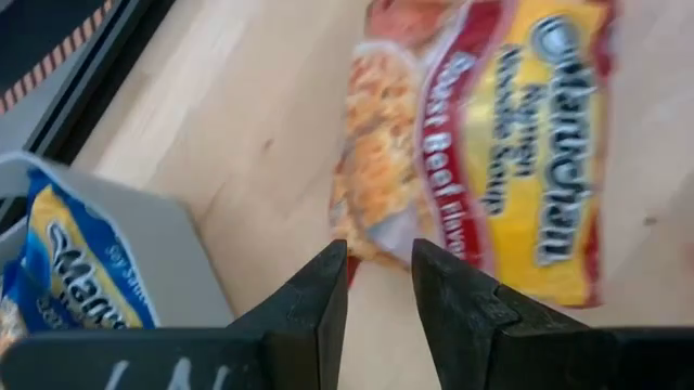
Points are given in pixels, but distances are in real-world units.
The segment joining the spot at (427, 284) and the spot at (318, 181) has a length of four inches.
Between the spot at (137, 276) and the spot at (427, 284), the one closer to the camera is the spot at (427, 284).
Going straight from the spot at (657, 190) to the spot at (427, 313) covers five inches.
